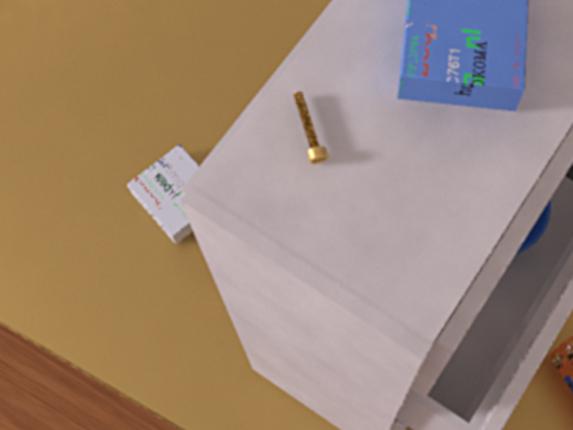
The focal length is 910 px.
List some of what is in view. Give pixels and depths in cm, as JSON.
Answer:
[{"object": "box", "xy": [465, 31], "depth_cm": 51.0}, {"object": "bolt", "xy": [310, 132], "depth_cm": 51.6}]

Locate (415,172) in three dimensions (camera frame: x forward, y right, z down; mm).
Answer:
(514, 73, -24)

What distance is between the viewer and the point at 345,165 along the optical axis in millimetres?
517

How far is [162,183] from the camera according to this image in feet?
3.416

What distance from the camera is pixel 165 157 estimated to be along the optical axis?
105.2 cm

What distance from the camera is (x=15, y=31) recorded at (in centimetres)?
115.1

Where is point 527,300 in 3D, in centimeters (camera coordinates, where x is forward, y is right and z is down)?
(82.3, 22.1, 7.8)

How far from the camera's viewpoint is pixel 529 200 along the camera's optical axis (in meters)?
0.517

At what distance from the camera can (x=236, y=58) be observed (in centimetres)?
112.6

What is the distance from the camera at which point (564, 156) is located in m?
0.526

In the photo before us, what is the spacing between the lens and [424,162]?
0.516 metres
